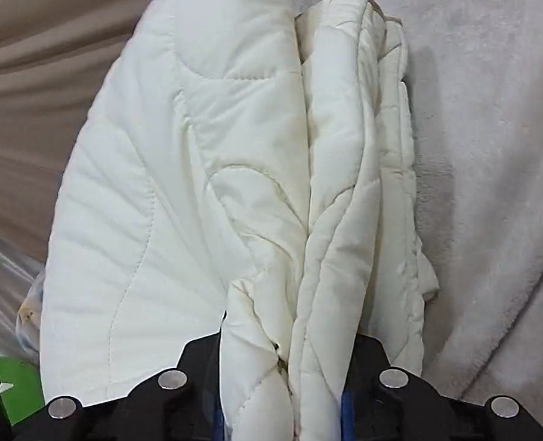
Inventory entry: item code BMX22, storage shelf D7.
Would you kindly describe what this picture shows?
A close-up view shows a puffy white quilted garment bunched up between black gripper parts, with soft grey fabric beside it and a brownish cloth behind.
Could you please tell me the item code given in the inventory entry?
The item code given in the entry is BMX22.
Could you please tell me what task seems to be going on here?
A gripper seems to be handling a white quilted garment, perhaps to fold or move it.
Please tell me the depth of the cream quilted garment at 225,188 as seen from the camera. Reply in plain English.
0.108 m, roughly.
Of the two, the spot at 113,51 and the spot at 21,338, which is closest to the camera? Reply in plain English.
The spot at 113,51, I think.
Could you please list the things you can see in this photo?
White quilted garment, grey fabric, brownish cloth, black gripper parts
